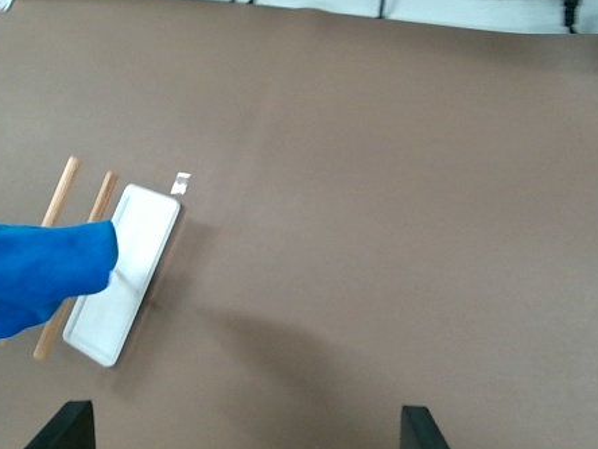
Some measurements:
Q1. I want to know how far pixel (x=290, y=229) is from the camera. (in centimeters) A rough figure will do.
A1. I'd say 63 centimeters.

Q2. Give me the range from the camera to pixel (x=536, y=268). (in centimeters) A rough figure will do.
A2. It's about 51 centimeters away.

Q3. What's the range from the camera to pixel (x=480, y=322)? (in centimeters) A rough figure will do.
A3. Its depth is about 51 centimeters.

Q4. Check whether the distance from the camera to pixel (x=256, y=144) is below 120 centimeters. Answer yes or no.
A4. yes

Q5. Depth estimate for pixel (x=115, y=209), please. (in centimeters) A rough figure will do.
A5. Depth: 77 centimeters.

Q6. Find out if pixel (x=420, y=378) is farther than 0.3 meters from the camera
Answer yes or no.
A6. yes

